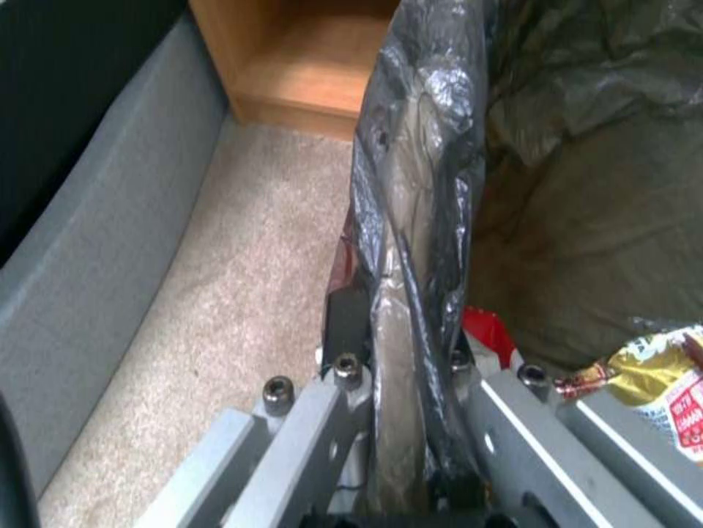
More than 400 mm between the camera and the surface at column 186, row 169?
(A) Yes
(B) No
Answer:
A
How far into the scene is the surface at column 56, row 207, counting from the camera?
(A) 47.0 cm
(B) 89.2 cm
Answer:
A
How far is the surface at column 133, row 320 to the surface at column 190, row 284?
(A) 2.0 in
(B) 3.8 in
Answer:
B
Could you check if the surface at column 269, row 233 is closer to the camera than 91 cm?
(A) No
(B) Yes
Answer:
B
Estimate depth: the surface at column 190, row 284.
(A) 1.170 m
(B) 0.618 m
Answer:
B
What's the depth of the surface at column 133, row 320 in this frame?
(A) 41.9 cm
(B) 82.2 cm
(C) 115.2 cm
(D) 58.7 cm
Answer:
D
